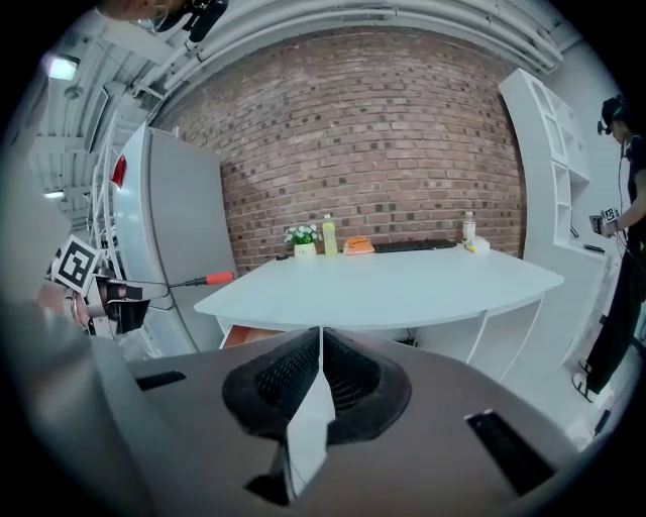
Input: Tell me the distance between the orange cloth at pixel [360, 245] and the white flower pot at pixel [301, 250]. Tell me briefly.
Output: Estimated: 32.0 cm.
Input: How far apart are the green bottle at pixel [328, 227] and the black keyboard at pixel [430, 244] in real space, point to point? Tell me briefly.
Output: Roughly 54.5 cm in a straight line.
